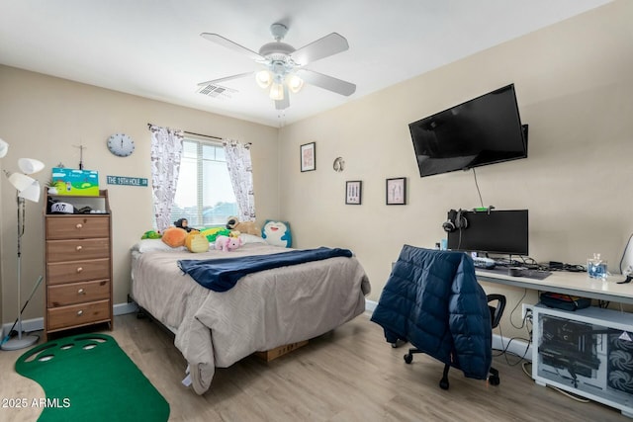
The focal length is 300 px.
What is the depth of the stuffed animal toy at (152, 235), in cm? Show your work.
Edges: (141, 236), (162, 236)
Real size ≈ 24.4 cm
Size in pixels = 162 − 141 = 21 px
Distance from the camera = focal length × real size ÷ size in pixels = 300 × 24.4 ÷ 21 = 348.6 cm
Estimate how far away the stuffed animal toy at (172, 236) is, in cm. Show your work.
Edges: (161, 237), (186, 237)
Real size ≈ 29.2 cm
Size in pixels = 186 − 161 = 25 px
Distance from the camera = focal length × real size ÷ size in pixels = 300 × 29.2 ÷ 25 = 350.4 cm
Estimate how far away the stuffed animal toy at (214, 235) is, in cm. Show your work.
Edges: (202, 234), (230, 230)
Real size ≈ 35.9 cm
Size in pixels = √((230 − 202)² + (234 − 230)²) = 28 px
Distance from the camera = focal length × real size ÷ size in pixels = 300 × 35.9 ÷ 28 = 384.6 cm
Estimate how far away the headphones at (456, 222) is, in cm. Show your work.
Edges: (442, 224), (468, 224)
Real size ≈ 22.9 cm
Size in pixels = 468 − 442 = 26 px
Distance from the camera = focal length × real size ÷ size in pixels = 300 × 22.9 ÷ 26 = 264.2 cm
